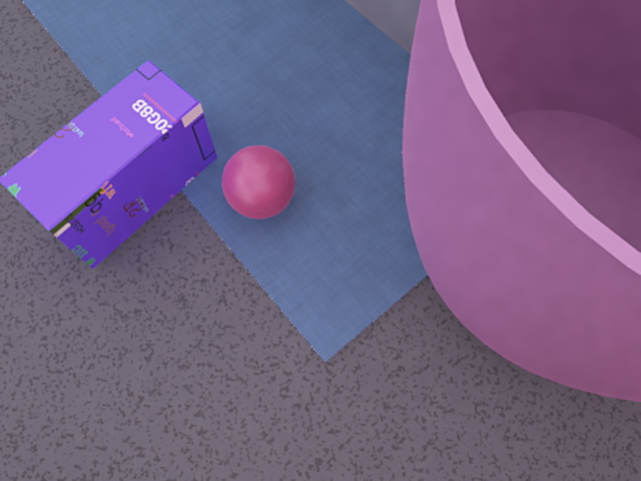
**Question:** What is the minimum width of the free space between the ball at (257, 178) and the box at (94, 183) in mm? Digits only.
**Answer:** 16

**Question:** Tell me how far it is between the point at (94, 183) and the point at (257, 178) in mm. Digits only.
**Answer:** 68

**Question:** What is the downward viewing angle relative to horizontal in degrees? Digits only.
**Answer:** 69

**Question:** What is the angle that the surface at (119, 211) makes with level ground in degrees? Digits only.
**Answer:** 90

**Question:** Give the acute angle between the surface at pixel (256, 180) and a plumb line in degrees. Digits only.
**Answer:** 65

